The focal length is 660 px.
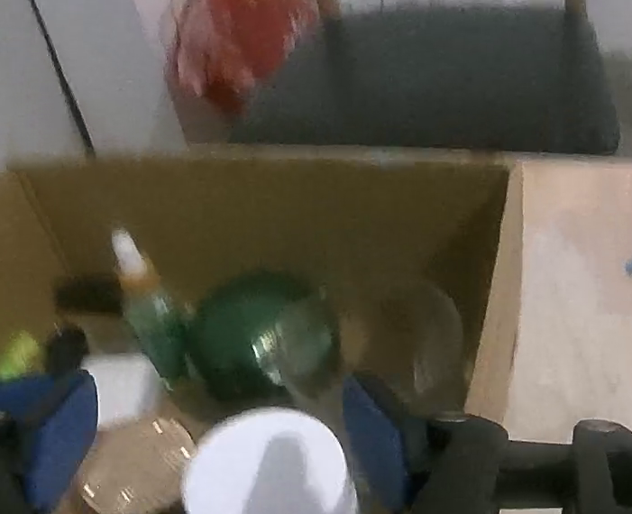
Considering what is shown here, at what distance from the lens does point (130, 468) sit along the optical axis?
10.98 inches

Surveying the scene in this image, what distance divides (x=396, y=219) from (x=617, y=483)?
24.7 centimetres

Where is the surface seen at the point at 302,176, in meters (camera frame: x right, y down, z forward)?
(-0.006, -0.039, 0.328)

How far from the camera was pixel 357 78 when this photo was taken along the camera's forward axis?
28.59 inches

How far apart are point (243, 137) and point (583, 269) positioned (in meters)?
0.403

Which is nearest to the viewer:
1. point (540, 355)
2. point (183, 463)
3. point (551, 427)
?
point (183, 463)

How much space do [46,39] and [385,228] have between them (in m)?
1.292

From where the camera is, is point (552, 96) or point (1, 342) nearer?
point (1, 342)

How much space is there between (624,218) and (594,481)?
0.382 meters

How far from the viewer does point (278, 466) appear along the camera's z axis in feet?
0.650

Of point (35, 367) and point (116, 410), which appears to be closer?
point (116, 410)

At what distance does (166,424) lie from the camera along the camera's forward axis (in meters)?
0.301

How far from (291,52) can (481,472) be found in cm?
79.3

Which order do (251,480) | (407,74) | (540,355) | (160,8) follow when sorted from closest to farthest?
(251,480)
(540,355)
(407,74)
(160,8)

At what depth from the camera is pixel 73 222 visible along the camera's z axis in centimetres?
40.9

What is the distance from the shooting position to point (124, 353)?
0.401 metres

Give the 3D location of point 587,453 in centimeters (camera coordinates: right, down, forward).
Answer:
(3.7, 2.6, 8.3)

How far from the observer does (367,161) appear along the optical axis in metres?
0.311

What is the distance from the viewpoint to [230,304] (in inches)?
13.11

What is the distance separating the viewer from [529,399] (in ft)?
1.094

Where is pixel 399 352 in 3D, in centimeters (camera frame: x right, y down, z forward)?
(4.7, 5.2, 36.7)

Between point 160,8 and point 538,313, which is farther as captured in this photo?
point 160,8

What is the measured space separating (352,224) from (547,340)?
12.9 centimetres
